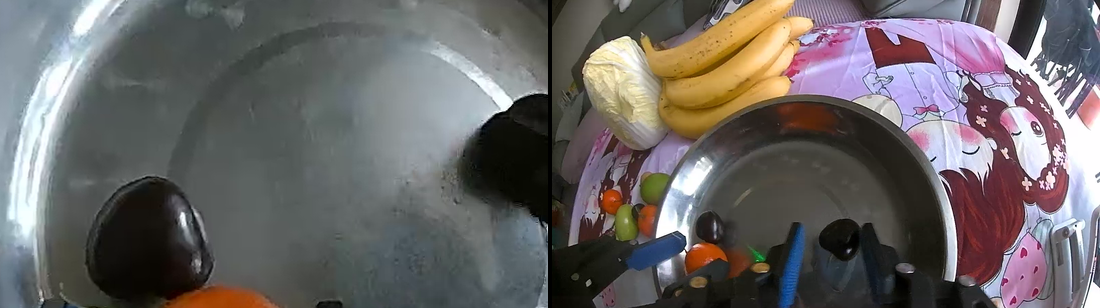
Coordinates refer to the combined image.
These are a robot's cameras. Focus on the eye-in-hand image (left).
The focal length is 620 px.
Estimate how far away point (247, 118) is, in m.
0.17
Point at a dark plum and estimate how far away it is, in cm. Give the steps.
Pixel: (147, 240)
Edge pixels: (86, 259), (203, 225)
Span in pixels = sqrt((203 - 86)^2 + (259 - 225)^2) = 122 px
Real span: about 2.8 cm
Distance = focal length * real span / span in pixels = 620 * 2.8 / 122 = 14.2 cm
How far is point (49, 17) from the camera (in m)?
0.15
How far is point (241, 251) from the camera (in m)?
0.15
